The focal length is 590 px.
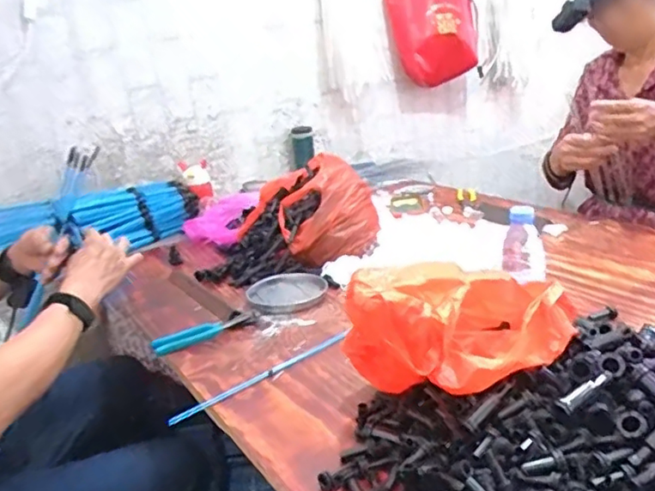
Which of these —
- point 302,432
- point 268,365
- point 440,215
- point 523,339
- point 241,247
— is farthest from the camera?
point 440,215

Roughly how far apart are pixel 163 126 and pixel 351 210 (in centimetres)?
68.5

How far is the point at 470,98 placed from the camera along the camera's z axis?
200.6cm

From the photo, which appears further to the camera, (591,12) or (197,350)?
(591,12)

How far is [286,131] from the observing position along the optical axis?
172.9 centimetres

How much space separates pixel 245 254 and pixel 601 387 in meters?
0.73

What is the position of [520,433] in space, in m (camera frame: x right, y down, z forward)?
(0.181, 0.176, 0.551)

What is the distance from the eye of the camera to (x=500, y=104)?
6.769 feet

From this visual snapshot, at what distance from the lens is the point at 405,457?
57.2cm

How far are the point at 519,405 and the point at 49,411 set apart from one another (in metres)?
0.87

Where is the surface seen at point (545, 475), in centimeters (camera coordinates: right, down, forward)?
(18.8, 19.8, 50.7)

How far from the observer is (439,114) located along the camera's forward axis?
1.98m

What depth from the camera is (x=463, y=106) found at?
201.4 centimetres

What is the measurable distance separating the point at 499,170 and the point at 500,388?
1692mm

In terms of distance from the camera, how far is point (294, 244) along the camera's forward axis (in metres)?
1.05

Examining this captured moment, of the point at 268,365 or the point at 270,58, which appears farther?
the point at 270,58

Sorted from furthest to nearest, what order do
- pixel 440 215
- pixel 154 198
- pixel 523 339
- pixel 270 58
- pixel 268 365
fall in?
pixel 270 58
pixel 154 198
pixel 440 215
pixel 268 365
pixel 523 339

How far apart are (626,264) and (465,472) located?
617mm

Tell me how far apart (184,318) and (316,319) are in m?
0.25

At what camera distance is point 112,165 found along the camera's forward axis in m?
1.49

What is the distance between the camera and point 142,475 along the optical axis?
2.861ft

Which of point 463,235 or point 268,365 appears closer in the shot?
point 268,365

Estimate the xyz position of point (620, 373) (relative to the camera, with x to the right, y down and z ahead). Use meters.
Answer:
(0.281, 0.123, 0.564)
